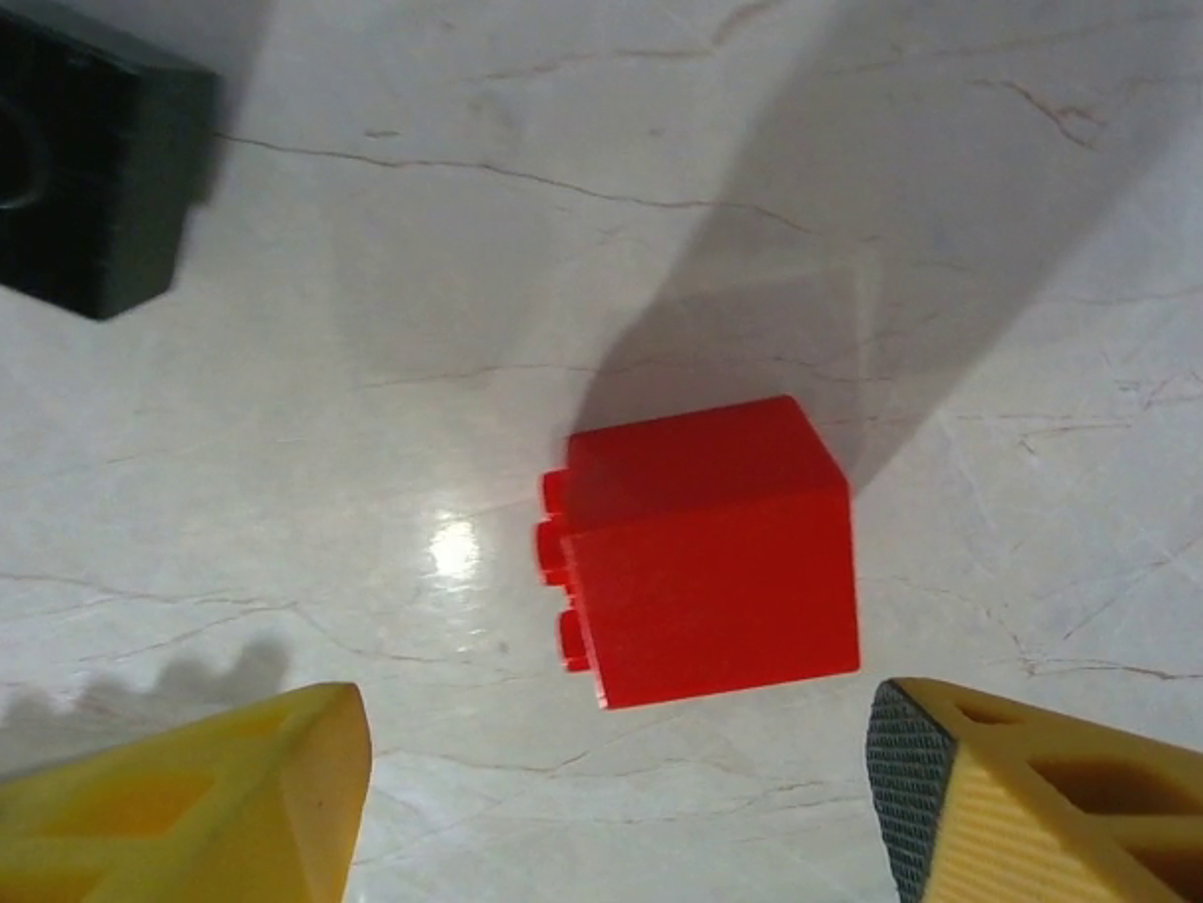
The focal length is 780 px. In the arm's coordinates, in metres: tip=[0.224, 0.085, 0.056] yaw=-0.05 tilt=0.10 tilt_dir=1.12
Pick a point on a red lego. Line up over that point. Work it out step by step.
Red lego: pixel (693, 535)
Where the gripper would land: (615, 638)
Offset right in the image ≈ 0.010 m
Offset up in the image ≈ 0.017 m
Image right, in the arm's axes = (cos(yaw), sin(yaw)) = (cos(-0.05), sin(-0.05)) = (0.999, -0.050)
Image up, in the arm's axes = (-sin(yaw), cos(yaw)) = (0.050, 0.999)
Move = offset right × image right + offset up × image up = 0.010 × (0.999, -0.050) + 0.017 × (0.050, 0.999) = (0.011, 0.016) m
Target = tip + move = (0.224, 0.085) + (0.011, 0.016) = (0.235, 0.101) m
Distance to move = √(0.011² + 0.016²) = 0.019 m
Lined up before moving (within 0.02 m)? 0.019 < 0.02, so yes
